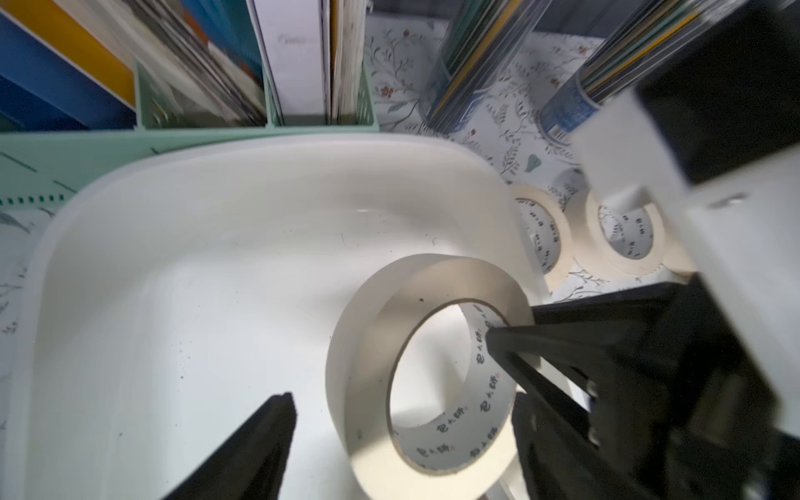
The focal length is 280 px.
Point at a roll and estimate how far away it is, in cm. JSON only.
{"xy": [548, 233], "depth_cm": 32.1}
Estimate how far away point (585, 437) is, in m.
0.116
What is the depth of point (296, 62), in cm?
21.3
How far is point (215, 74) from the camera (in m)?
0.194
